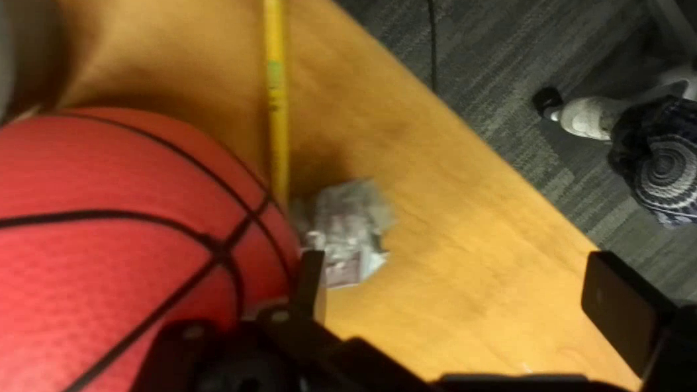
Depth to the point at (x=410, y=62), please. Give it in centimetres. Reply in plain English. The camera is 110.4 cm from the point at (x=410, y=62).
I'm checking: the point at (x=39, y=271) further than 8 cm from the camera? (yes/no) Yes.
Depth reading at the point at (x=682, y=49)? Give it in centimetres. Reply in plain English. I'd estimate 108.4 cm.
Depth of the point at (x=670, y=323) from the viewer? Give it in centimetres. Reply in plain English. Depth: 11.5 cm.
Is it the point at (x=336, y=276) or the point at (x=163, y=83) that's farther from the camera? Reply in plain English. the point at (x=336, y=276)
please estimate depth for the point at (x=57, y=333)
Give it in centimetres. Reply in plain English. That's 10.2 cm.
